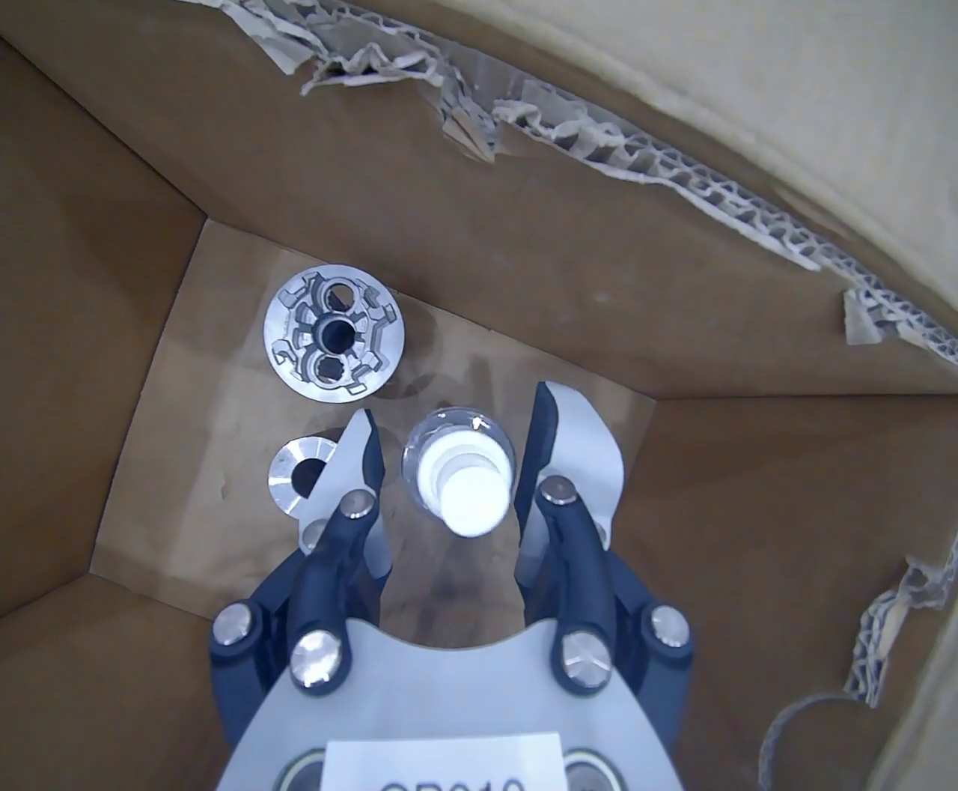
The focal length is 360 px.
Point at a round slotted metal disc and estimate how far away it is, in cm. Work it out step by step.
Pixel: (301, 460)
Opposite edges: (277, 503), (313, 436)
Span in pixels = √((313 - 277)² + (503 - 436)²) = 76 px
True span ≈ 3.5 cm
Distance from the camera = focal length × true span / span in pixels = 360 × 3.5 / 76 = 16.6 cm
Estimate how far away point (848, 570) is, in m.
0.101
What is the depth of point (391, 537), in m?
0.209
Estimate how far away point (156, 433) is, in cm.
19.5
